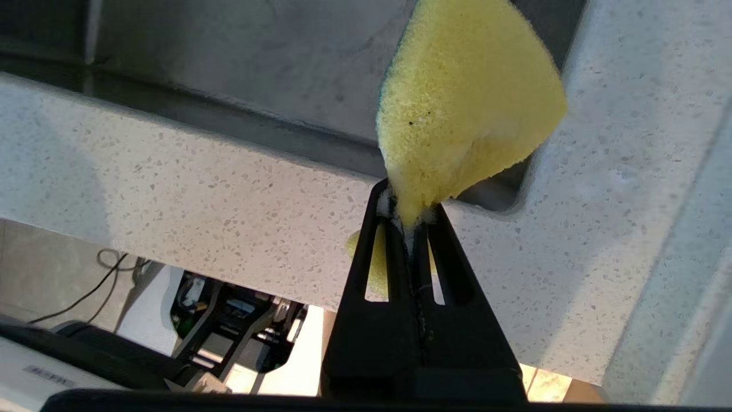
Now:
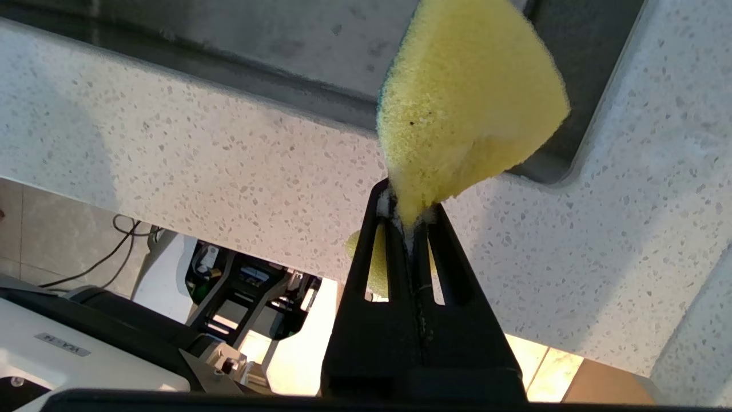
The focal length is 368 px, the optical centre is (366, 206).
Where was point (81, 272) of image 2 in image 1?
[62, 309]
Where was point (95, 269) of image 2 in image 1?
[76, 306]
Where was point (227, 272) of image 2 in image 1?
[212, 305]
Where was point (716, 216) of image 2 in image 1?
[642, 236]
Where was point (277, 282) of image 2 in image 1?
[262, 314]
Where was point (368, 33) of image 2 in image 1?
[343, 77]
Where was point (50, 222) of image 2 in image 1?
[31, 259]
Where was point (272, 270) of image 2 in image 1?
[258, 302]
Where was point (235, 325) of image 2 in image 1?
[220, 358]
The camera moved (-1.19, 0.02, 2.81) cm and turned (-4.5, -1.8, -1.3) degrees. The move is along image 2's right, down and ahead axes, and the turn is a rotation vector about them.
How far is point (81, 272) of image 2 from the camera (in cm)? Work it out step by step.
In image 1: (62, 309)
Lens distortion: small
With the camera's turn undone = (62, 309) rotated by (4.5, 1.8, 1.3) degrees = (84, 270)
Parallax in x = 84 - 81 = 3 px, too small to triangulate
Estimated depth ≈ 135.6 cm
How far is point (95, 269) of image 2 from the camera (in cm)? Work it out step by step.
In image 1: (76, 306)
Lens distortion: small
With the camera's turn undone = (76, 306) rotated by (4.5, 1.8, 1.3) degrees = (97, 267)
Parallax in x = 97 - 95 = 2 px, too small to triangulate
Estimated depth ≈ 135.0 cm
